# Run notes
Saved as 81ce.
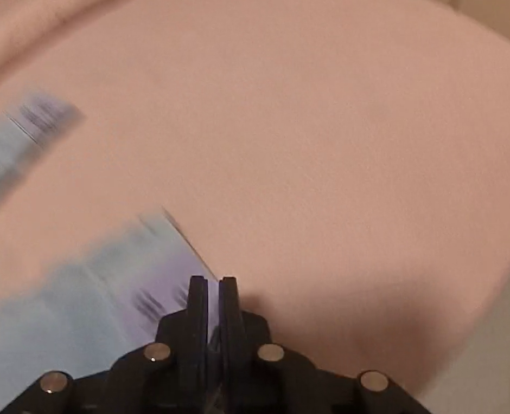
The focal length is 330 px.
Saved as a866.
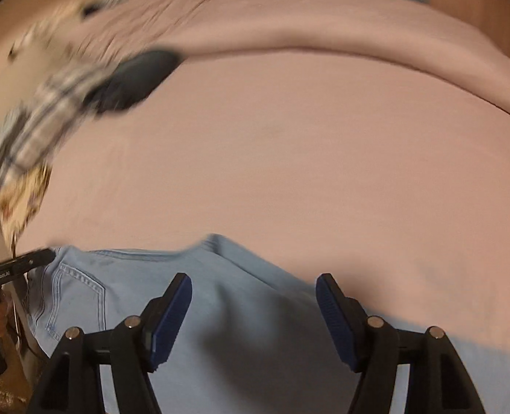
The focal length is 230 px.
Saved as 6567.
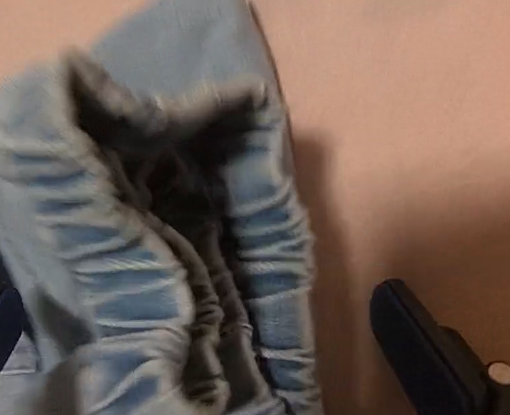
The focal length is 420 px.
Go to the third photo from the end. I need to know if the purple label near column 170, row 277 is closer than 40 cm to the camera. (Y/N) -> Y
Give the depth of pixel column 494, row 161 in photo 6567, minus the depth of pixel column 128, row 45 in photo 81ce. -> -20.5 cm
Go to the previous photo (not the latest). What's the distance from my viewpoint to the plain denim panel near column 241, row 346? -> 14.0 cm
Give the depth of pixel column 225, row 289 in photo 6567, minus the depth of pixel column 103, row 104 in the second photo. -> -29.4 cm
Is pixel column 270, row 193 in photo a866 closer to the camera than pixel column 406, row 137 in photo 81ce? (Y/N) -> N
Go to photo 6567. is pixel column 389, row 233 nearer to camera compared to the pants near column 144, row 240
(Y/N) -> N
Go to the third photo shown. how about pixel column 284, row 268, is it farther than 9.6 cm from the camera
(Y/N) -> Y
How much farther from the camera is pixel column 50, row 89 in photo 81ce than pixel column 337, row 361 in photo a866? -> 19.0 cm
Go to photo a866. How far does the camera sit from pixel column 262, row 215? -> 19.6 cm
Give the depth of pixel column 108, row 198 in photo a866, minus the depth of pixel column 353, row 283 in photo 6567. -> 13.0 cm
